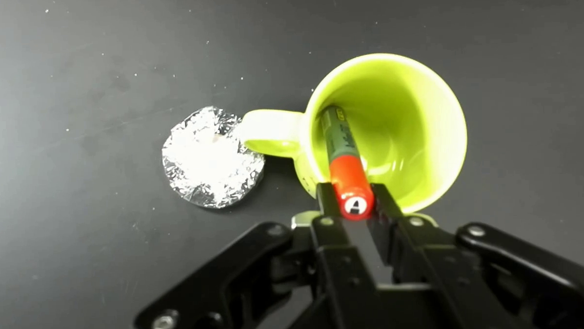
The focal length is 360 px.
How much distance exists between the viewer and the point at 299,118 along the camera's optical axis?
7.71 inches

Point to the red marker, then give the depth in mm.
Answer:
(347, 166), 168 mm

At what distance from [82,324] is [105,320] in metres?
0.017

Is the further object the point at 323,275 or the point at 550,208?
the point at 550,208

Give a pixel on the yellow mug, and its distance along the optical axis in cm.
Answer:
(404, 120), 23.0 cm

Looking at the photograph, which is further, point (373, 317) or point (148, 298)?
point (148, 298)

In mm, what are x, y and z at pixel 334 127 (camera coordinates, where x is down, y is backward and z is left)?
(-21, -205, -25)

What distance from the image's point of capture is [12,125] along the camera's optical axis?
0.267 m

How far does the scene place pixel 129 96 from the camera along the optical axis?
0.904ft

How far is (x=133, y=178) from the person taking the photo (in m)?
0.270

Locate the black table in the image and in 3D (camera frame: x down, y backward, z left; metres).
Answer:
[72, 256], at (0.068, -0.262, 0.161)

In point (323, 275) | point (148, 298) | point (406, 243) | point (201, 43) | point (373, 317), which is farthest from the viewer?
point (201, 43)

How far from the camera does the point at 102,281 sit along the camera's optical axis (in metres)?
0.261

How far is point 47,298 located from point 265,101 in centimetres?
21.6

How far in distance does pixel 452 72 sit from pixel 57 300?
0.351 meters

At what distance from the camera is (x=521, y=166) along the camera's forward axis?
29.3 centimetres

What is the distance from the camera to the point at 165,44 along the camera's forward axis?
11.07 inches

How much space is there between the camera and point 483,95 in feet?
0.971

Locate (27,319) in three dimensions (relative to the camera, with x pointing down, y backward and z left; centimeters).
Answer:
(11.2, -25.5, 19.0)

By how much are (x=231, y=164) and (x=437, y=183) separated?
139 millimetres

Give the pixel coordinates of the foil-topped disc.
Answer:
(209, 156)
